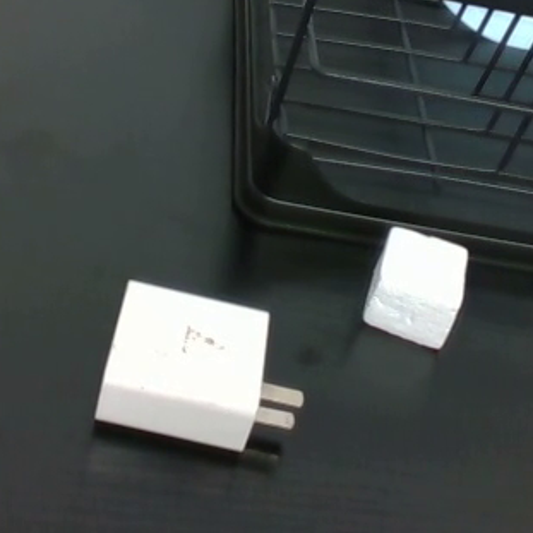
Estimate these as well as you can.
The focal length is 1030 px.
**To find the small white cube seen at (x=417, y=287) in a copy of this photo flipped top-to-bottom, should you look on the left or right?
Options: left | right**
right

**If the gripper is at the image centre, which way, right or left, must it move in the image to get away from the small white cube seen at (x=417, y=287)?
Options: left | right**
left

